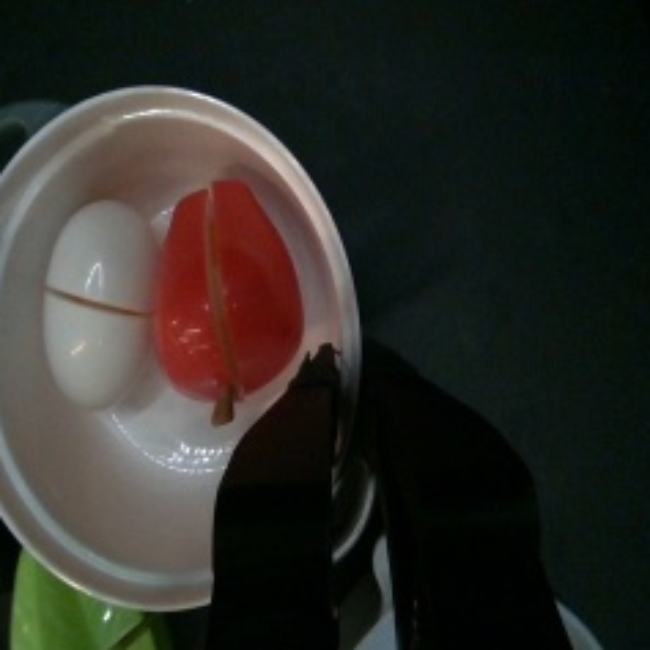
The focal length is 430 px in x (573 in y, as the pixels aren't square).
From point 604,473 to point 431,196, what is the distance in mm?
122

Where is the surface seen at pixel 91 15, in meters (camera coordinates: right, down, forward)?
(-0.095, -0.095, 0.173)

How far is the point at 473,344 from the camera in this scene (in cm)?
18.6

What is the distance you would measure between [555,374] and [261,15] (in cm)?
17.2

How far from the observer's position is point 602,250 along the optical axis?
0.621ft

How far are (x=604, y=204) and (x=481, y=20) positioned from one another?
0.269 ft

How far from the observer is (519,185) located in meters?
0.186

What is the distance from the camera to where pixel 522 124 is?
7.28 inches

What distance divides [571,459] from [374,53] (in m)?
0.159

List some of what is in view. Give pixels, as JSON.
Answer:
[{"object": "red tomato", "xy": [237, 297]}, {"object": "white egg", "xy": [100, 297]}, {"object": "white bowl", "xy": [154, 325]}]

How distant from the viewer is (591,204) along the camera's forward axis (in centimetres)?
18.8

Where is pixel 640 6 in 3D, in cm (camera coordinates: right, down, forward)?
(14.0, -10.6, 18.7)

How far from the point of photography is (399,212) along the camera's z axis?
0.598 feet

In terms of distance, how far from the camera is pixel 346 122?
0.180 metres

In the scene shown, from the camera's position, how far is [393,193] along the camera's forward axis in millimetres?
182
